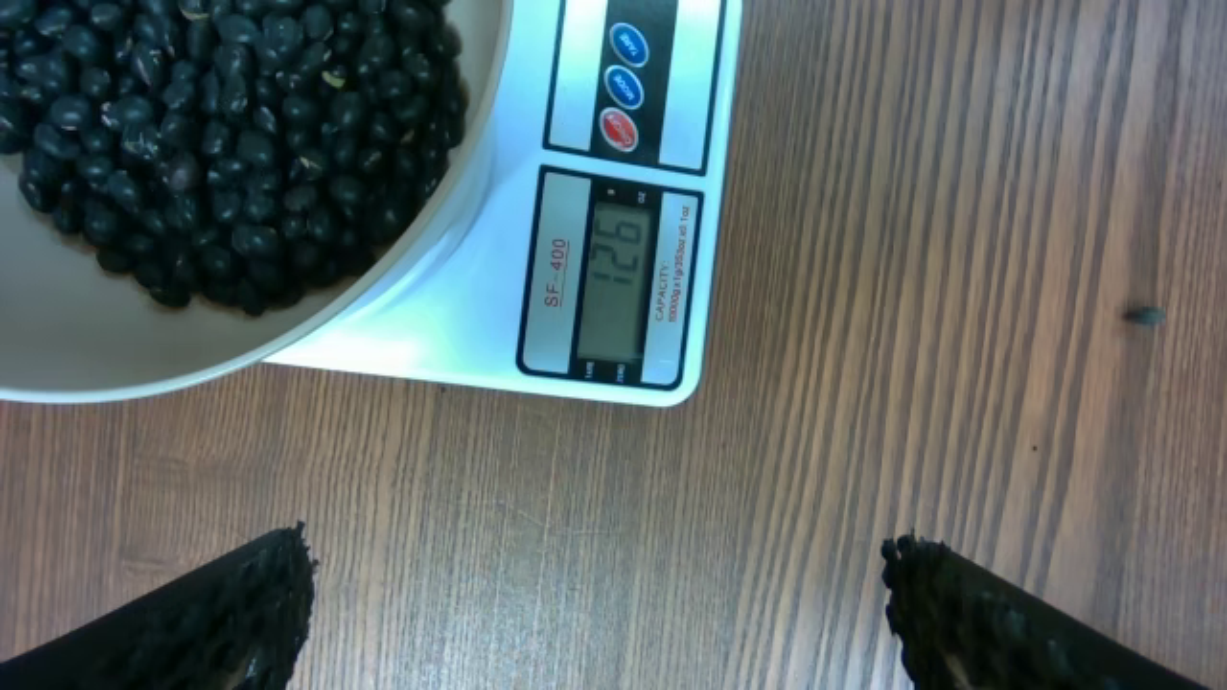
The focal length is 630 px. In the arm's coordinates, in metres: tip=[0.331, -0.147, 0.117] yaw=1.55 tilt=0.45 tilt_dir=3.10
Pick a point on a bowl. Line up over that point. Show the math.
Bowl: at (96, 345)
Spot straight below the gripper: (607, 440)
Error right in the picture ≈ -0.120 m
Error up in the picture ≈ 0.032 m
Picture right, in the arm's axes = (cos(yaw), sin(yaw)) = (cos(1.55), sin(1.55)) = (0.021, 1.000)
Picture up, in the arm's axes = (-sin(yaw), cos(yaw)) = (-1.000, 0.021)
Move = error right * picture right + error up * picture up = -0.120 * (0.021, 1.000) + 0.032 * (-1.000, 0.021) = (-0.035, -0.119) m
Target = tip + move = (0.331, -0.147) + (-0.035, -0.119) = (0.296, -0.266) m
Distance to move = sqrt((-0.035)^2 + (-0.119)^2) = 0.124 m
Already lined up (within 0.02 m)? 0.124 >= 0.02, so no
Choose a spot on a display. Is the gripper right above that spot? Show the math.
Display: at (616, 303)
Spot straight below the gripper: (607, 440)
Error right in the picture ≈ 0.003 m
Error up in the picture ≈ 0.047 m
Picture right, in the arm's axes = (cos(yaw), sin(yaw)) = (cos(1.55), sin(1.55)) = (0.021, 1.000)
Picture up, in the arm's axes = (-sin(yaw), cos(yaw)) = (-1.000, 0.021)
Move = error right * picture right + error up * picture up = 0.003 * (0.021, 1.000) + 0.047 * (-1.000, 0.021) = (-0.047, 0.004) m
Target = tip + move = (0.331, -0.147) + (-0.047, 0.004) = (0.284, -0.143) m
Distance to move = sqrt((-0.047)^2 + 0.004^2) = 0.047 m
Lined up (within 0.02 m)? 0.047 >= 0.02, so no
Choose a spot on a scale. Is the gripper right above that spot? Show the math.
Scale: at (560, 309)
Spot straight below the gripper: (607, 440)
Error right in the picture ≈ -0.015 m
Error up in the picture ≈ 0.045 m
Picture right, in the arm's axes = (cos(yaw), sin(yaw)) = (cos(1.55), sin(1.55)) = (0.021, 1.000)
Picture up, in the arm's axes = (-sin(yaw), cos(yaw)) = (-1.000, 0.021)
Move = error right * picture right + error up * picture up = -0.015 * (0.021, 1.000) + 0.045 * (-1.000, 0.021) = (-0.045, -0.014) m
Target = tip + move = (0.331, -0.147) + (-0.045, -0.014) = (0.286, -0.161) m
Distance to move = sqrt((-0.045)^2 + (-0.014)^2) = 0.047 m
Lined up (within 0.02 m)? 0.047 >= 0.02, so no
